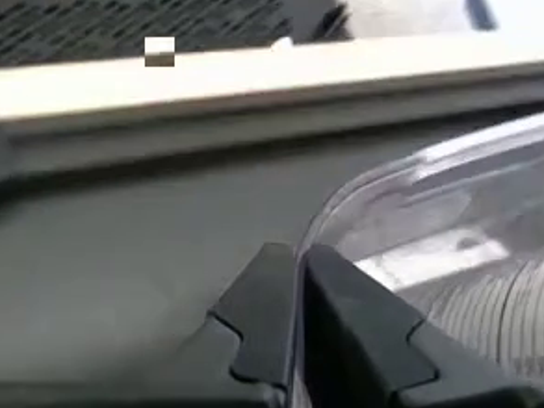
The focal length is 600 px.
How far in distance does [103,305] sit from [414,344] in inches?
5.84

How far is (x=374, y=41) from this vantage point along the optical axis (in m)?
0.26

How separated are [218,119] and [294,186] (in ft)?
0.14

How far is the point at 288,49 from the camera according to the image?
24.8cm

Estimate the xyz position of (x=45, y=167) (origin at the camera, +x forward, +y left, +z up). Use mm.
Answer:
(185, 71, 11)

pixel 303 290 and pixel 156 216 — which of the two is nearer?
pixel 303 290

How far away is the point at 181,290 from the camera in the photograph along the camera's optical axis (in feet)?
0.69

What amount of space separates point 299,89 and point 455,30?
1.43 m

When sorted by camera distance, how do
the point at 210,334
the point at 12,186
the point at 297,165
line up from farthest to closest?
1. the point at 297,165
2. the point at 12,186
3. the point at 210,334

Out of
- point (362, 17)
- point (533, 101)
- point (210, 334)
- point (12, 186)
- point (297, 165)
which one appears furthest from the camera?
point (362, 17)

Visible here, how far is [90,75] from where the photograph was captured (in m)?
0.21

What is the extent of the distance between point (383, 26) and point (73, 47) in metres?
1.06

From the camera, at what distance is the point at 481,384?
0.200ft

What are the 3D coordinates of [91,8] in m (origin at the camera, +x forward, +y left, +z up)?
(0.532, 0.165, 0.179)

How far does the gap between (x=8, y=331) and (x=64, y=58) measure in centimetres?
37.6

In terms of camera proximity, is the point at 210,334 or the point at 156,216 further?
the point at 156,216

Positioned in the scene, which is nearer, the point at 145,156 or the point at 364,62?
the point at 145,156

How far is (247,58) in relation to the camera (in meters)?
0.24

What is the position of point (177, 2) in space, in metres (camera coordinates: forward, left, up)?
(0.568, 0.092, 0.195)

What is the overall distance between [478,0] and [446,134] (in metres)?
1.49

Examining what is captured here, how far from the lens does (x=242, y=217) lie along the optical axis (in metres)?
0.23

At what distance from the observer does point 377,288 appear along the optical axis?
0.282ft

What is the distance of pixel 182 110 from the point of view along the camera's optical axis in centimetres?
21.1
